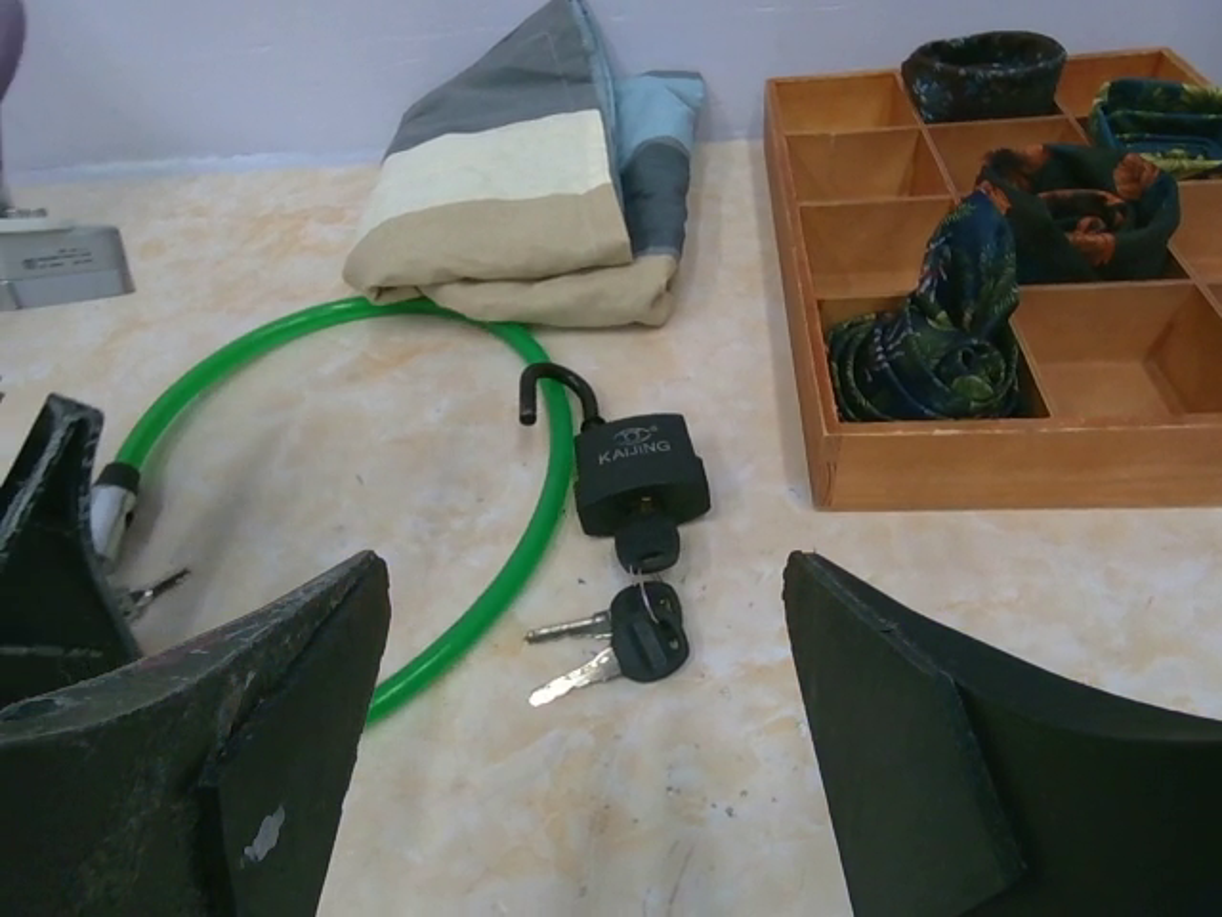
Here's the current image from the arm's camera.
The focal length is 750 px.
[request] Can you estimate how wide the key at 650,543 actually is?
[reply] about 0.026 meters
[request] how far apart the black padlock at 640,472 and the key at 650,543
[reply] about 0.032 meters
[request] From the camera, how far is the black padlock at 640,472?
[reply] about 0.317 meters
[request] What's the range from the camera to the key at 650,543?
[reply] about 0.303 meters
